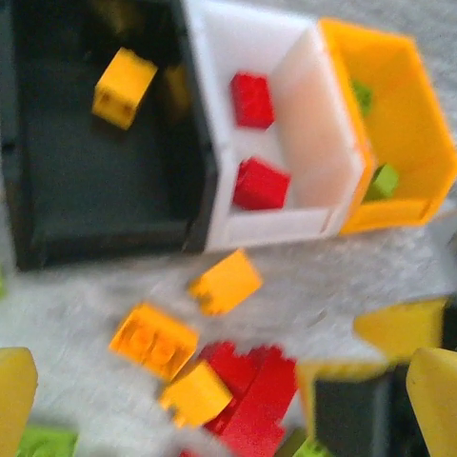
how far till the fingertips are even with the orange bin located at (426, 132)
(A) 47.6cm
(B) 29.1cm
(B)

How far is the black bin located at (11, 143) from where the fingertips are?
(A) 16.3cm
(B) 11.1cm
(A)

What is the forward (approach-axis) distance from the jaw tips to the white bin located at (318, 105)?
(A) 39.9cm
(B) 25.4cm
(B)

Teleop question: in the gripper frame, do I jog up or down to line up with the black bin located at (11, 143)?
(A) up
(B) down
(A)

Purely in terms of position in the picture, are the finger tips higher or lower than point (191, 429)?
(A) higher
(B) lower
(A)

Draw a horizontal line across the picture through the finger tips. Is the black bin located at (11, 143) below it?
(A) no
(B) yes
(A)

